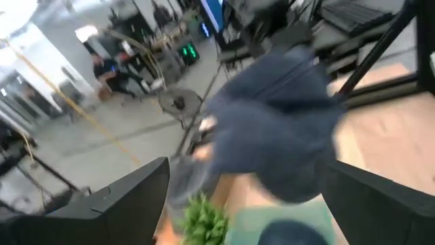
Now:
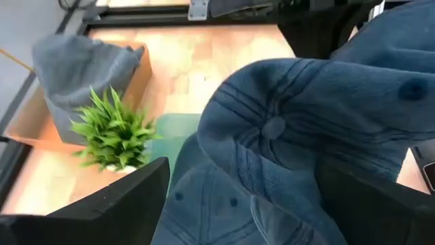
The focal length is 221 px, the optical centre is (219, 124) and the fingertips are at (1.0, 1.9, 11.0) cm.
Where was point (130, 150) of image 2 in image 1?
[212, 239]
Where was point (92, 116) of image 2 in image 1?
[189, 213]
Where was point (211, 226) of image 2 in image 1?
out of view
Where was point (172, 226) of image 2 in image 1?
out of view
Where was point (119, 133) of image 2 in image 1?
[205, 225]
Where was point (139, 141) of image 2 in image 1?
[218, 233]
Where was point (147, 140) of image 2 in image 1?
[225, 231]
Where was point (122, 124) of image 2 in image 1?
[206, 218]
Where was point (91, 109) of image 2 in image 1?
[189, 207]
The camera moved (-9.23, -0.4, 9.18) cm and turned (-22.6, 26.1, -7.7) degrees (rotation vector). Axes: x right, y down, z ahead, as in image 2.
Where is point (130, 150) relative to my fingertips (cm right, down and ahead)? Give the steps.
In image 1: (212, 239)
Lens distortion: small
With the camera's turn undone = (212, 239) rotated by (22.6, -26.1, 7.7) degrees = (98, 141)
Disparity in x = 98 - 130 = -32 px
Pixels from centre = 98 - 219 = -121 px
Depth = (focal length * move right - pixels from centre * move ahead) / disparity = (221 * (-9.23) - (-121) * 9.18) / (-32) = (-2039.83 - (-1110.78)) / (-32) = -929.05 / (-32) = 29.0 cm
Right of the camera = (x - centre x) * depth / focal length = (130 - 219) * 29.0 / 221 = -11.7 cm
Down from the camera = (y - centre y) * depth / focal length = (150 - 124) * 29.0 / 221 = 3.4 cm
Offset = (right, down, depth) - fingertips = (-11.7, 3.4, 29.0) - (1.0, 1.9, 11.0) = (-12.7, 1.5, 18.0) cm
Between the fingers? no
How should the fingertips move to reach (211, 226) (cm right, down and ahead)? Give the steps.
In image 1: out of view, so can't triangulate
Depth: about 25.8 cm
Right of the camera = (x - centre x) * depth / focal length = (211 - 219) * 25.8 / 221 = -0.9 cm
Down from the camera = (y - centre y) * depth / focal length = (226 - 124) * 25.8 / 221 = 11.9 cm
Offset = (right, down, depth) - fingertips = (-0.9, 11.9, 25.8) - (1.0, 1.9, 11.0) = (-1.9, 10.0, 14.8) cm
Between the fingers? no
